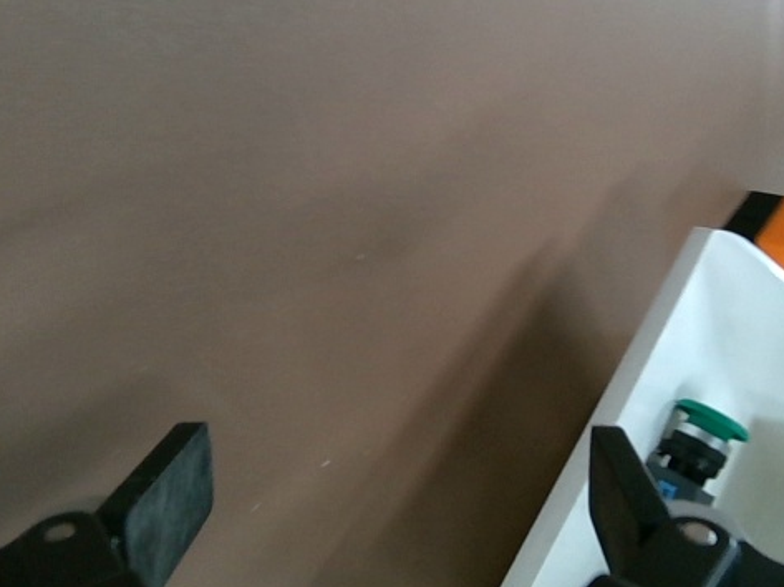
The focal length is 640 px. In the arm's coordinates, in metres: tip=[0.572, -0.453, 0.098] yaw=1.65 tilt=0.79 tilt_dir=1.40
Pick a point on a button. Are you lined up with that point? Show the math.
Button: pixel (705, 431)
Where the gripper would land if lowered vertically: (215, 337)
Error right in the image ≈ 0.224 m
Error up in the image ≈ -0.105 m
Image right, in the arm's axes = (cos(yaw), sin(yaw)) = (cos(1.65), sin(1.65)) = (-0.079, 0.997)
Image up, in the arm's axes = (-sin(yaw), cos(yaw)) = (-0.997, -0.079)
Move = error right * image right + error up * image up = 0.224 * (-0.079, 0.997) + (-0.105) * (-0.997, -0.079) = (0.087, 0.232) m
Target = tip + move = (0.572, -0.453) + (0.087, 0.232) = (0.659, -0.221) m
Length of the move = sqrt(0.087^2 + 0.232^2) = 0.248 m
Lined up (within 0.02 m)? 0.248 >= 0.02, so no
